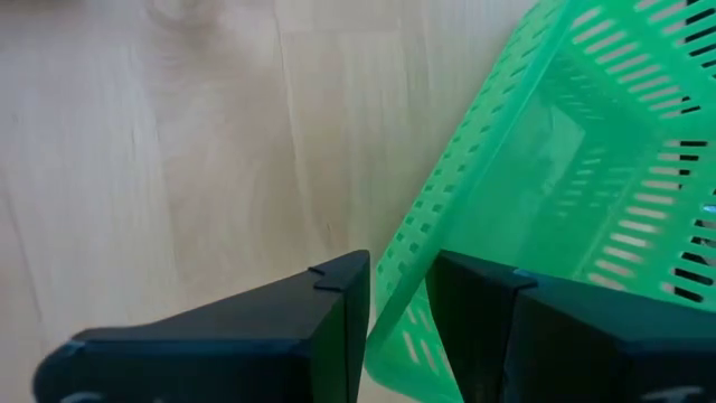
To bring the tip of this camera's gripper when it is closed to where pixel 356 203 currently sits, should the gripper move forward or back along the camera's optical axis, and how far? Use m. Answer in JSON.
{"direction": "forward", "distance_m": 0.035}

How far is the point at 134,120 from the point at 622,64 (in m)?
0.192

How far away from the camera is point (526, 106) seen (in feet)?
0.511

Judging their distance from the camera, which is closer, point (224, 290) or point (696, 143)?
point (224, 290)

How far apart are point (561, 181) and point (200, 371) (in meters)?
0.171

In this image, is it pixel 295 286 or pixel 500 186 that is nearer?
pixel 295 286

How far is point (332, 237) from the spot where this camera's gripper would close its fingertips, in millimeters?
41

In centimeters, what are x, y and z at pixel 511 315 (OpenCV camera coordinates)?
(2.5, 1.8, 6.0)

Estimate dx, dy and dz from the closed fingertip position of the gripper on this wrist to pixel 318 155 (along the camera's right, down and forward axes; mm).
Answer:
(-26, -38, 29)

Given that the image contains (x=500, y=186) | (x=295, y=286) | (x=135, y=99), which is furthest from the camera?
(x=500, y=186)

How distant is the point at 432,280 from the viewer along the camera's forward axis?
9.2cm

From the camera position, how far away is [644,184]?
0.553 feet

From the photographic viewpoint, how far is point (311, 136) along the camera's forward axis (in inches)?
5.39

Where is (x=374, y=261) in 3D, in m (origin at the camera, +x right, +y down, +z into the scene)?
(0.006, 0.023, 0.149)

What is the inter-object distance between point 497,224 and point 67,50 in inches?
6.79

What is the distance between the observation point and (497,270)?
0.075 meters

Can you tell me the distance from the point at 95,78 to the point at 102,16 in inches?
0.80

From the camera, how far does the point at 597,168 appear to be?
0.550ft

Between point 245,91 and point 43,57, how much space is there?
63 mm

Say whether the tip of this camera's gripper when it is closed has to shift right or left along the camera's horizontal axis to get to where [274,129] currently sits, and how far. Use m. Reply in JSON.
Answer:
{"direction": "left", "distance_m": 0.042}

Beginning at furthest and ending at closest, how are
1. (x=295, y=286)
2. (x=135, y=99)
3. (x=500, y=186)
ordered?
(x=500, y=186)
(x=135, y=99)
(x=295, y=286)

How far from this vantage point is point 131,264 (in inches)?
5.11

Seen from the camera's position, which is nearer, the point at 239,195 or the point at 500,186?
the point at 239,195

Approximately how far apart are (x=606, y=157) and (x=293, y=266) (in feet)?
0.495

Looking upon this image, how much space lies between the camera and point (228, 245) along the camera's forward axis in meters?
0.136

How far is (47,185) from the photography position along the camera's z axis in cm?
12.1

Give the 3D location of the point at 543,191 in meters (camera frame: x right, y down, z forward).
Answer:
(0.083, -0.006, 0.164)
